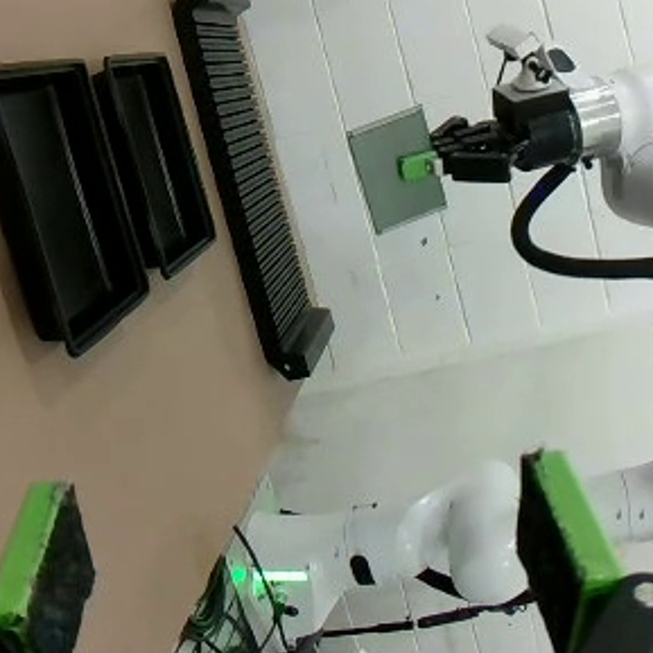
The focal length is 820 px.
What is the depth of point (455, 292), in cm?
209.9
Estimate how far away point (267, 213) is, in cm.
100.2
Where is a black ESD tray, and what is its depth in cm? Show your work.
Location: (39, 129)
Edge pixels: (19, 63), (99, 339)
Span in pixels = √((99 − 19)² + (339 − 63)²) = 287 px
Physical span ≈ 19.0 cm
Depth = focal length × physical span ÷ span in pixels = 820 × 19.0 ÷ 287 = 54.3 cm
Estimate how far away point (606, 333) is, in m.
2.008
